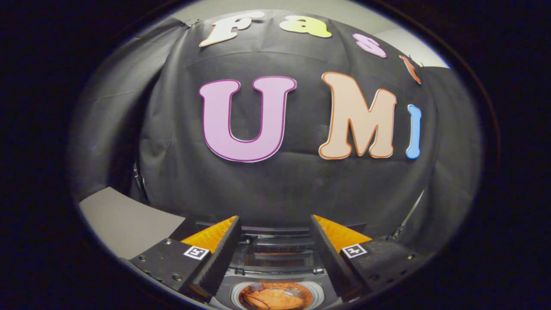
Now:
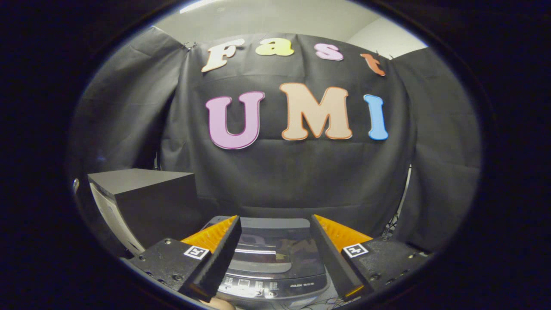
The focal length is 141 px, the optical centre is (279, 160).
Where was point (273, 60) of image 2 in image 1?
[306, 40]
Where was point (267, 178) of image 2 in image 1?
[286, 203]
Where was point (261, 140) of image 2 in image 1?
[285, 153]
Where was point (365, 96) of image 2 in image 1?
[409, 106]
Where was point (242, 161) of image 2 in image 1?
[252, 179]
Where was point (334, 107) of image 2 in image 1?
[383, 116]
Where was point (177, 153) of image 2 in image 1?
[161, 160]
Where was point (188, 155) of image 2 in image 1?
[175, 162]
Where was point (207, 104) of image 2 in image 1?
[202, 90]
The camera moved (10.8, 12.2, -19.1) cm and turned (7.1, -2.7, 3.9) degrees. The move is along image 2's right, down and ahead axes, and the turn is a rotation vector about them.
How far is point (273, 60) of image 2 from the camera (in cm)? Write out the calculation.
In image 1: (306, 40)
Lens distortion: too large to triangulate
Estimated depth ≈ 55.0 cm
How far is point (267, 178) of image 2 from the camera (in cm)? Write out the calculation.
In image 1: (286, 203)
Lens distortion: too large to triangulate
Estimated depth ≈ 61.8 cm
